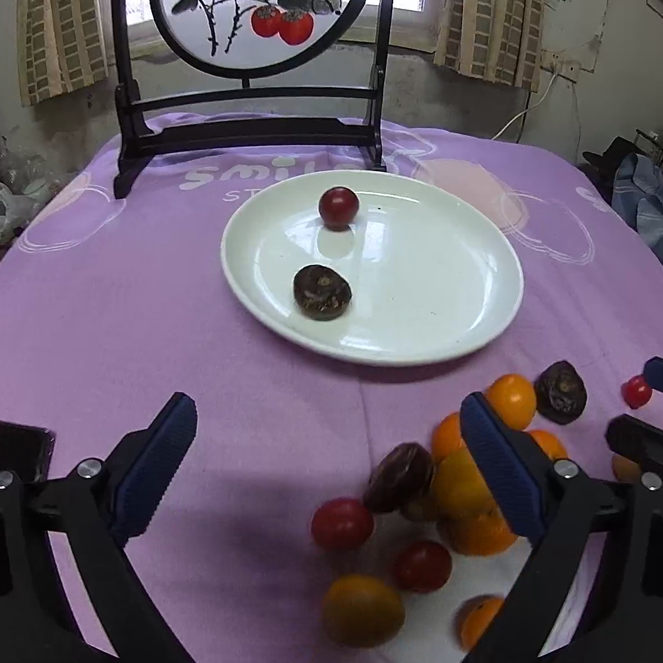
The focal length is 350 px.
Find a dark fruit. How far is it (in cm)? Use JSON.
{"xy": [321, 292], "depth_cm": 24.3}
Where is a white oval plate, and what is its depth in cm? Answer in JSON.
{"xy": [434, 276], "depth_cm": 29.3}
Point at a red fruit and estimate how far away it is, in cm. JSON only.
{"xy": [343, 523], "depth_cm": 14.3}
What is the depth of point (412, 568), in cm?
12.8
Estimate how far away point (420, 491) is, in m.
0.149
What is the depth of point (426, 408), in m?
0.214
